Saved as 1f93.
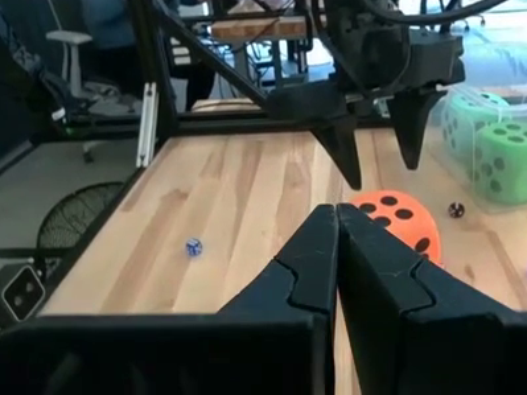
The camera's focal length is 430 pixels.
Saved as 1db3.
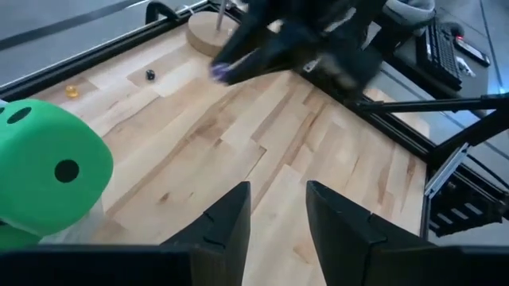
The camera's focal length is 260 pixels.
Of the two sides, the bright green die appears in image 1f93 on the right.
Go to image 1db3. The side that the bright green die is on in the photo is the left.
